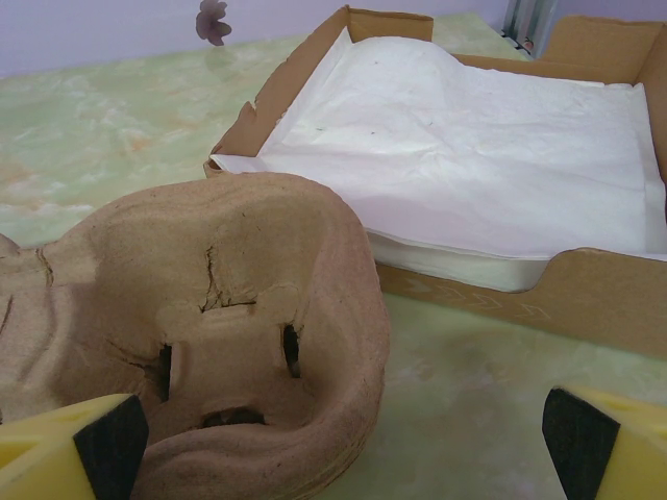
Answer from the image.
Prompt: Can you tell how far the brown pulp cup carrier at (210, 314) is from the camera?
Response: About 15.7 cm.

Prompt: The brown pulp cup carrier at (210, 314) and the tray at (469, 156): distance?
Response: My estimate is 15.7 cm.

Prompt: Not the pixel distance, the real one: how far is pixel (102, 380) from pixel (510, 434)?
Response: They're about 14.3 cm apart.

Prompt: What's the distance to the tray at (469, 156) from the camera position?
Response: Estimated at 22.0 cm.

Prompt: Looking at this photo, would you say pixel (513, 40) is nearer to the camera than pixel (636, 306)? (yes/no)
Response: No.

Prompt: Is pixel (510, 434) further back in the scene than pixel (102, 380)? (yes/no)
Response: Yes.

Prompt: In terms of distance from the camera, does pixel (507, 266) exceed pixel (232, 44)? (yes/no)
Response: No.

Prompt: From the camera's point of view, is pixel (446, 407) more than 8 cm away? (yes/no)
Response: Yes.

